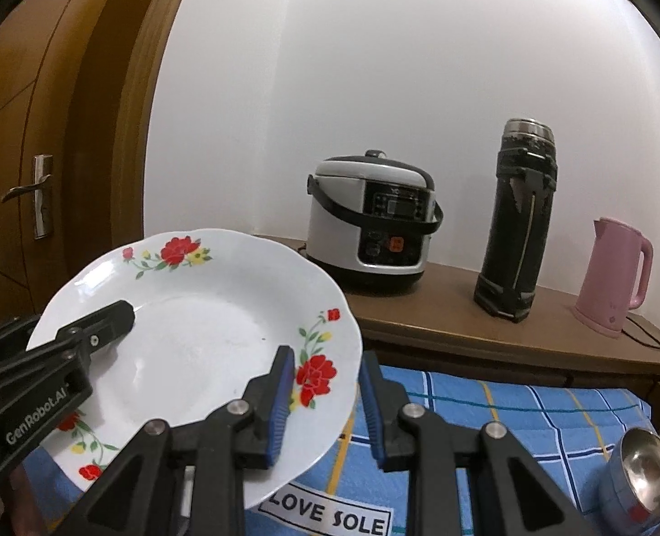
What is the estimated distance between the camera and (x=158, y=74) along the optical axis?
0.968ft

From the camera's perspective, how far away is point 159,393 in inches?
4.36

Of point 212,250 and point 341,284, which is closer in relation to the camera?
point 212,250

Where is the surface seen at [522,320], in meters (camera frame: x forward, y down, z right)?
(0.380, 0.082, 0.325)

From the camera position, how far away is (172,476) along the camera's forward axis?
5.3 cm

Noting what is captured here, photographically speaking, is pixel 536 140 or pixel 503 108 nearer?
pixel 536 140

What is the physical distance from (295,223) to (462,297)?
0.476m

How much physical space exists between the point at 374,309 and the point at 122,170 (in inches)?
16.33

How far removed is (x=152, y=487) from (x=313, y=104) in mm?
787

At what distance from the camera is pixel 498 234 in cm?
39.0

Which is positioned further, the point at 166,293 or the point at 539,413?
the point at 539,413

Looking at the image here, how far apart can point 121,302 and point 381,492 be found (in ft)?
0.710

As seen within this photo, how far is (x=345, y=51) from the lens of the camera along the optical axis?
0.594 metres

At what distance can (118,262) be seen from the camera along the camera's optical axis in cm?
14.6

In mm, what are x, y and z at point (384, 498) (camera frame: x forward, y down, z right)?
(148, 167, 41)

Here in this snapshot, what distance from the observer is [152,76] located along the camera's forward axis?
0.286 meters

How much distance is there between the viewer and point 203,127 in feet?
1.497

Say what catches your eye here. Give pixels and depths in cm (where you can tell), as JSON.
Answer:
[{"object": "plate", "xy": [160, 339], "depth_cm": 13.5}, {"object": "door", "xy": [37, 157]}]
